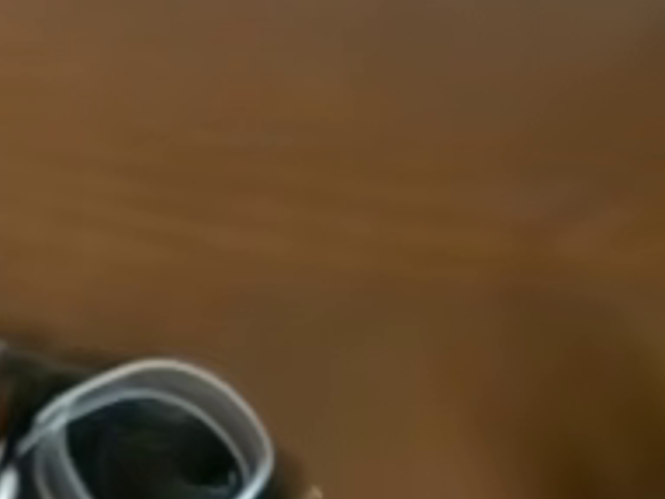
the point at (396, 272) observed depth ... 56.9 centimetres
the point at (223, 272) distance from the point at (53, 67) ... 11.8 centimetres
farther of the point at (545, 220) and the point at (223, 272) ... The point at (545, 220)
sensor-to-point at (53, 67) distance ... 49.5 centimetres
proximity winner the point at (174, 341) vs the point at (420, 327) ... The point at (174, 341)
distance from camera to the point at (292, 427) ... 49.1 centimetres
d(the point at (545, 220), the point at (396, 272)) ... 12.9 centimetres
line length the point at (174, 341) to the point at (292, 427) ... 6.5 centimetres
